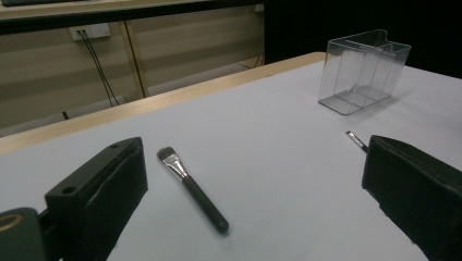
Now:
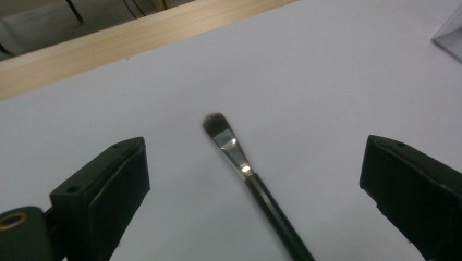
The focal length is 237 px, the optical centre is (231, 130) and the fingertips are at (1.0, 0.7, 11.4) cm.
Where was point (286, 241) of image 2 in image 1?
[208, 213]
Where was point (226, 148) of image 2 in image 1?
[171, 164]
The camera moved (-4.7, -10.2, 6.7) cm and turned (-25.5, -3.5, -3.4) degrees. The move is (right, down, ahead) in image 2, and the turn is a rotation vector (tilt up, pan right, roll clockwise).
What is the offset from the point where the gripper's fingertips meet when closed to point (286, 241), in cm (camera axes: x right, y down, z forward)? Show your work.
Same point in image 1: (208, 213)
Lens distortion: small
Without the rotation = (208, 213) rotated by (25.5, 3.5, 3.4) degrees = (222, 103)
Disparity in y = 103 - 241 = -138 px
Pixels from centre = 103 - 130 = -27 px
Depth = (focal length * move down - pixels from centre * move ahead) / disparity = (237 * (-10.2) - (-27) * 6.7) / (-138) = (-2417.4 - (-180.9)) / (-138) = -2236.5 / (-138) = 16.2 cm
Right of the camera = (x - centre x) * depth / focal length = (286 - 231) * 16.2 / 237 = 3.8 cm
Down from the camera = (y - centre y) * depth / focal length = (241 - 130) * 16.2 / 237 = 7.6 cm
From the fingertips = (right, down, depth) - fingertips = (3.8, 7.6, 16.2) - (1.0, 0.7, 11.4) = (2.8, 6.9, 4.8) cm
Between the fingers? no
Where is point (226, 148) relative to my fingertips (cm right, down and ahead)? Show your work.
Same point in image 1: (171, 164)
Lens distortion: small
Without the rotation = (171, 164) rotated by (25.5, 3.5, 3.4) degrees = (186, 53)
Disparity in y = 53 - 148 = -95 px
Pixels from centre = 53 - 130 = -77 px
Depth = (focal length * move down - pixels from centre * move ahead) / disparity = (237 * (-10.2) - (-77) * 6.7) / (-95) = (-2417.4 - (-515.9)) / (-95) = -1901.5 / (-95) = 20.0 cm
Right of the camera = (x - centre x) * depth / focal length = (226 - 231) * 20.0 / 237 = -0.4 cm
Down from the camera = (y - centre y) * depth / focal length = (148 - 130) * 20.0 / 237 = 1.5 cm
From the fingertips = (right, down, depth) - fingertips = (-0.4, 1.5, 20.0) - (1.0, 0.7, 11.4) = (-1.4, 0.8, 8.6) cm
Between the fingers? no
